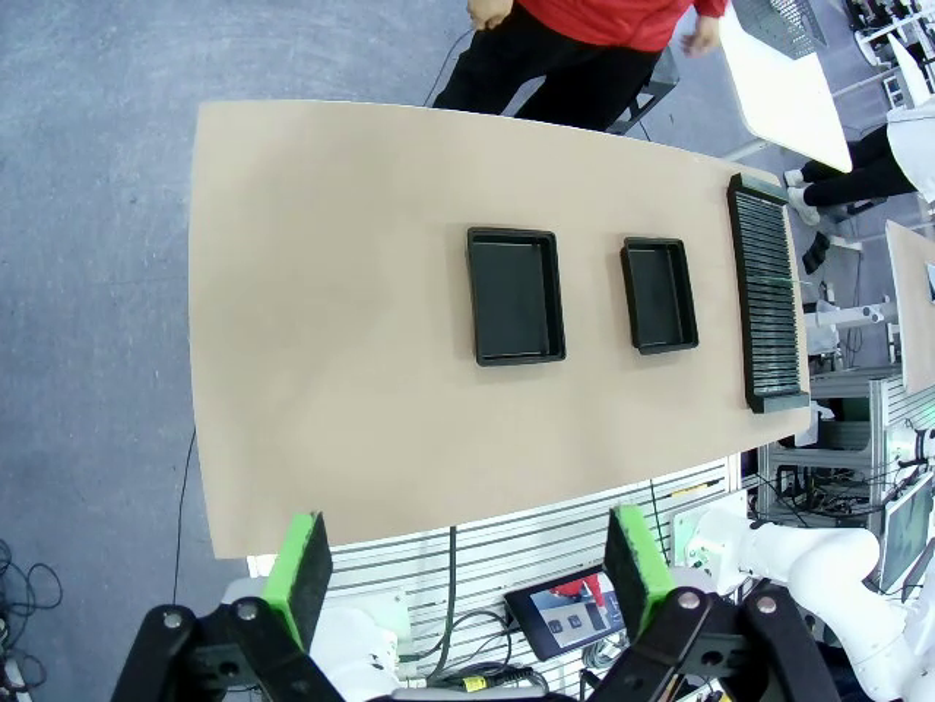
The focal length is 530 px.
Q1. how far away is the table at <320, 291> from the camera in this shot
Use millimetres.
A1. Roughly 644 millimetres

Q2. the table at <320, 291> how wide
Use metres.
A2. Roughly 0.590 metres

